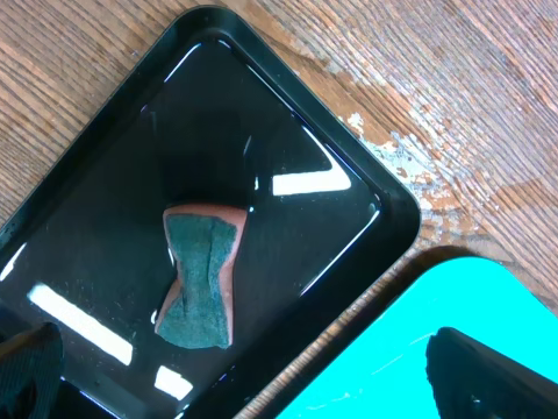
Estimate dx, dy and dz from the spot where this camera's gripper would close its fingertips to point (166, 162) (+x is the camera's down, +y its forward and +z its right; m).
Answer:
(-0.065, 0.146, -0.064)

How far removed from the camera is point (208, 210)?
22.8cm

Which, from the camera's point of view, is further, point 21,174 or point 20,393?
point 21,174

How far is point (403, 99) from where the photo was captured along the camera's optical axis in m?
0.258

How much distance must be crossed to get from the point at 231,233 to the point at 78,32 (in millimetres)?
153

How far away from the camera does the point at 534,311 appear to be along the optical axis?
0.995ft

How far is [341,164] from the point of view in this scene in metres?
0.259

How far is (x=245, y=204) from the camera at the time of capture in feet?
0.837

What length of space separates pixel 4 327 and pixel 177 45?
0.226 m

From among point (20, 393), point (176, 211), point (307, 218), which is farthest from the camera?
point (307, 218)

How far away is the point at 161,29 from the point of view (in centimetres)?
22.4

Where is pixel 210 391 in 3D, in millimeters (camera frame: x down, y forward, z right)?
(138, 282, -52)

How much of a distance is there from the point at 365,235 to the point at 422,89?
4.14 inches

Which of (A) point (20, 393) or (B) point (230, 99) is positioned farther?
(B) point (230, 99)

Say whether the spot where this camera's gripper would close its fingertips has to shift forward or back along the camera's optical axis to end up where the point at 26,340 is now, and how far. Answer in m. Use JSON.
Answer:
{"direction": "back", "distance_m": 0.019}

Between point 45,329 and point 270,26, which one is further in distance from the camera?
point 270,26

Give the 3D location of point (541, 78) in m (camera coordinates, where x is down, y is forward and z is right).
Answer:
(-0.089, 0.270, 0.177)

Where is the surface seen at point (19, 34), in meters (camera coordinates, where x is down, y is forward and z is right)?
(-0.105, 0.213, -0.156)

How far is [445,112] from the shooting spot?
0.870 feet

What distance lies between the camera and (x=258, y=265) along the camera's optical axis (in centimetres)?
26.6

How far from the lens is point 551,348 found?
31.8 centimetres

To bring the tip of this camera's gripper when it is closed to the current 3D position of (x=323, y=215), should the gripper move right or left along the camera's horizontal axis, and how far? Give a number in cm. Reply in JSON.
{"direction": "right", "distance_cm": 4.0}

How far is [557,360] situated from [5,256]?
42.5 centimetres

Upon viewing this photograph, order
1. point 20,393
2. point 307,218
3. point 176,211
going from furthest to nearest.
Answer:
1. point 307,218
2. point 176,211
3. point 20,393

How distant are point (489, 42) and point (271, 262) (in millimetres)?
206

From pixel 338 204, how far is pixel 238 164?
0.074 m

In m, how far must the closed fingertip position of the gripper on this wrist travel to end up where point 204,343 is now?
0.164
